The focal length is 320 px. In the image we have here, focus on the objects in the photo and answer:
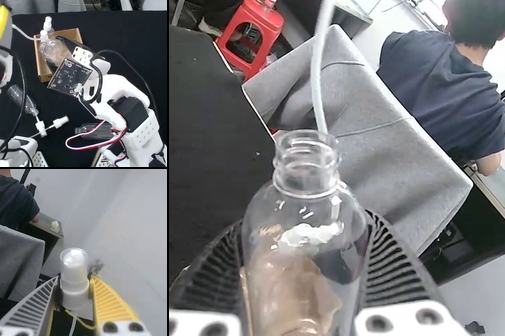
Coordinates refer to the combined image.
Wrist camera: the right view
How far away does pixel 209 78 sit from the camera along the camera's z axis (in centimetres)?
61.0

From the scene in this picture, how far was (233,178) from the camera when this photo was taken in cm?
49.3

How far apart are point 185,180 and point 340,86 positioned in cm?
43.3

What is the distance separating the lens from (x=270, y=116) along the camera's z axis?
2.807 ft

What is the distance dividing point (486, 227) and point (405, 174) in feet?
3.791

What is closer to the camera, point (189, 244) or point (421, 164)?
point (189, 244)

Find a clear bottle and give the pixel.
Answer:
(305, 217)

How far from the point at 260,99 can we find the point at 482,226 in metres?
1.333

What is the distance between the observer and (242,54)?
201.9 cm

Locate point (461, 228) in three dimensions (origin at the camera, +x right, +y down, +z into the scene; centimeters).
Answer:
(64.6, 31.5, 169.4)

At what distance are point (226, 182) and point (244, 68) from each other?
1659 millimetres

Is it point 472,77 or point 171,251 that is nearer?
point 171,251

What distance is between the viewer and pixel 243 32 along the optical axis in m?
1.987

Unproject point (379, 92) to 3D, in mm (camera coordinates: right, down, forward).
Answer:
(92, -166, 696)

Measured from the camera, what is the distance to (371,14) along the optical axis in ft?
8.409

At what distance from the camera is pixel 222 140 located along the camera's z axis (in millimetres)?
529

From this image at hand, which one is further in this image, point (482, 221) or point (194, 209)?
point (482, 221)

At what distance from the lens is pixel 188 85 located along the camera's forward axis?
55.8 centimetres
